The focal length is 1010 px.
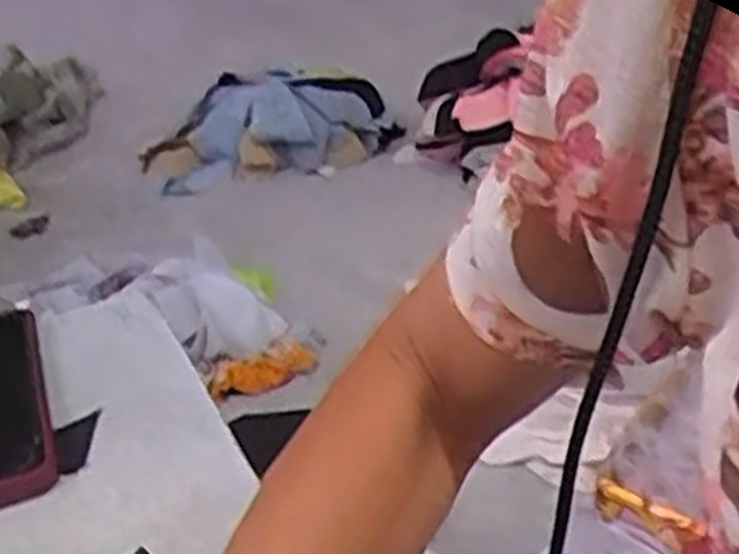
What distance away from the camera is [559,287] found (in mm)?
329

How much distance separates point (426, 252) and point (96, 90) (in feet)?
3.476

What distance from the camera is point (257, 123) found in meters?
1.752

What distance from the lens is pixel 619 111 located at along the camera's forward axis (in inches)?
10.96

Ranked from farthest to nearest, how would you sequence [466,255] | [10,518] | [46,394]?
1. [46,394]
2. [10,518]
3. [466,255]

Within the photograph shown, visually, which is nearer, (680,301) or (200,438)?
(680,301)

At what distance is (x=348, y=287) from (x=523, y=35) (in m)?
0.496

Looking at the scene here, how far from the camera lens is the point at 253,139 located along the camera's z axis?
174.9 centimetres

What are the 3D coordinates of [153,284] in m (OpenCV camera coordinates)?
(-0.276, 0.010, 1.280)

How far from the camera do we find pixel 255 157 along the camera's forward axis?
175.0cm

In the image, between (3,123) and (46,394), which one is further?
(3,123)

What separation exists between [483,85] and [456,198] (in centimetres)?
18.6

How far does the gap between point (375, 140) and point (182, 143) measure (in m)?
0.361

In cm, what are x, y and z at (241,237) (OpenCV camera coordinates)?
(-18.9, -5.8, 148.7)

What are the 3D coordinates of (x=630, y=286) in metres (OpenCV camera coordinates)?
(0.076, 0.003, 0.298)

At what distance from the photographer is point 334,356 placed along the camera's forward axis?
51.33 inches

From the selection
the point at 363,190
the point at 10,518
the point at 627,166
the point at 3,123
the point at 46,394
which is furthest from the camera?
the point at 3,123

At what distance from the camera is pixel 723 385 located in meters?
0.272

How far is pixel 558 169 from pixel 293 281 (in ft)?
3.682

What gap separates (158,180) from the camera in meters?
1.785

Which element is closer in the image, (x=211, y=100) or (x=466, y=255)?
(x=466, y=255)

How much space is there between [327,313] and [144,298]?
0.728m

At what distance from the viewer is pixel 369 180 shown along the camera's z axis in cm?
169.3
